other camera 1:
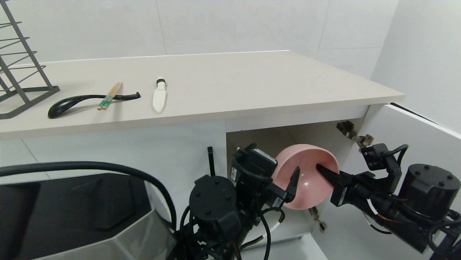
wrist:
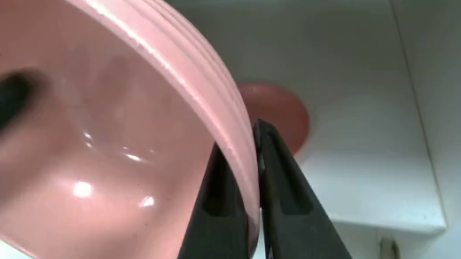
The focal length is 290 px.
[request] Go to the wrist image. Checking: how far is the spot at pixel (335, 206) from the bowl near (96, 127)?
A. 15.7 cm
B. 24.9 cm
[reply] B
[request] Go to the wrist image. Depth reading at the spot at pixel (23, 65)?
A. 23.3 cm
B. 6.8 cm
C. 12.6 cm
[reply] C
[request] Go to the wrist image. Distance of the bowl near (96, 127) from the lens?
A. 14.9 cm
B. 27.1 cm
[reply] A
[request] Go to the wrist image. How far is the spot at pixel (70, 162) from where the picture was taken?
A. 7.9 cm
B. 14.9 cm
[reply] B
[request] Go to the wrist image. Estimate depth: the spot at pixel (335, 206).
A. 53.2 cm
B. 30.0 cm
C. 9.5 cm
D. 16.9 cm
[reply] B
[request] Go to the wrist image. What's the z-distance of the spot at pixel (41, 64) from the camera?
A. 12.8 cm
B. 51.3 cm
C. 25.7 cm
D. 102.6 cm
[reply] A
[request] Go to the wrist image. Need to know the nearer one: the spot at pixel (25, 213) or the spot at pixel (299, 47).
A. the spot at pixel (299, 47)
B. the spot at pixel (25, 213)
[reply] B
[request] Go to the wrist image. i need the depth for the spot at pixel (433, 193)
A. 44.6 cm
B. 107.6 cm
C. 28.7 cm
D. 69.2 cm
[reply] C
